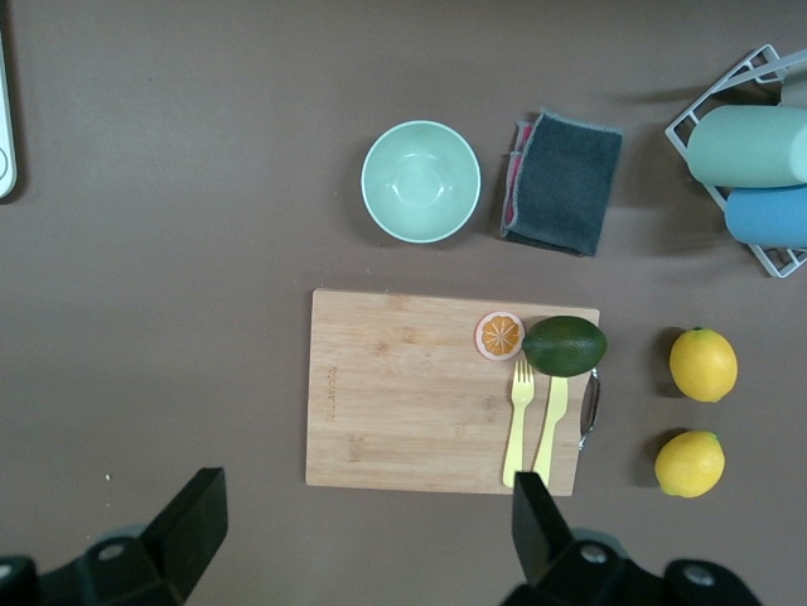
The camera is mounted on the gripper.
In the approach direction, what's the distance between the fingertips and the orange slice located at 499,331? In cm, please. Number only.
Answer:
39.5
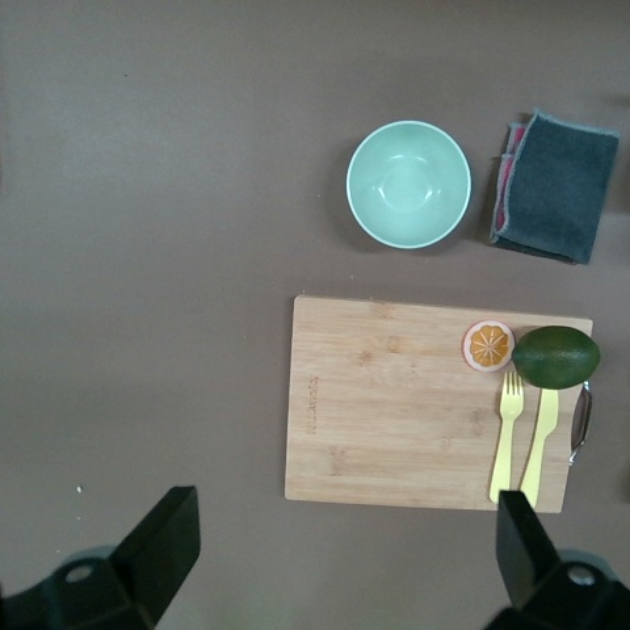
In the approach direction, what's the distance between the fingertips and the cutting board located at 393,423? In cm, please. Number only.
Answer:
40.2
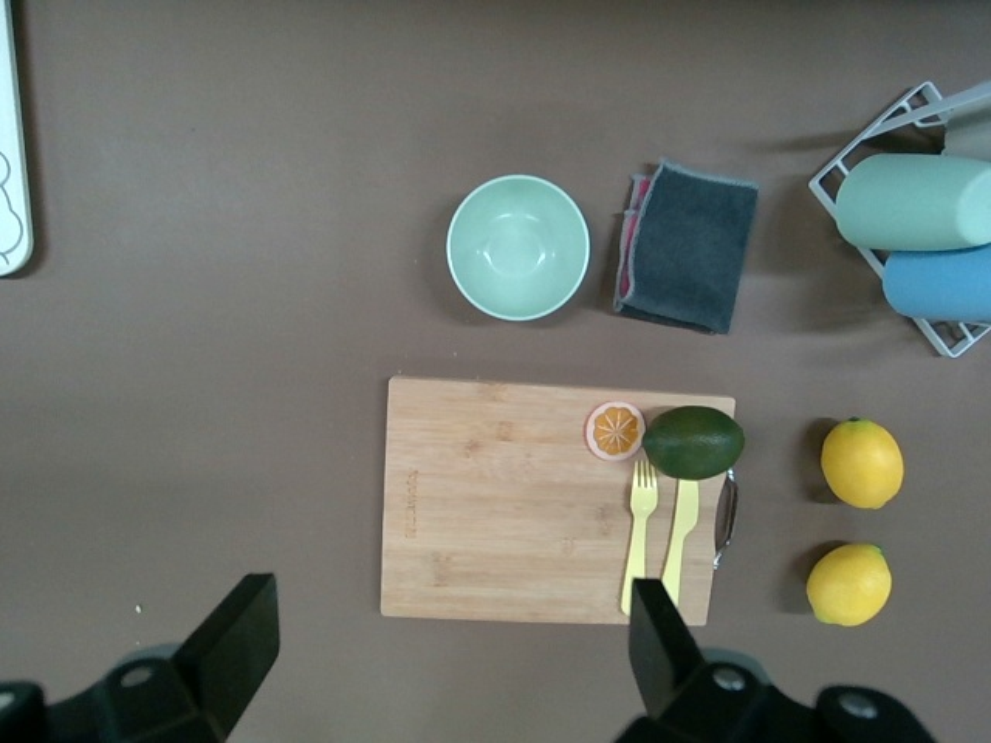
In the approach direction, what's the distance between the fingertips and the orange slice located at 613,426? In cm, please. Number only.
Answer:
40.1
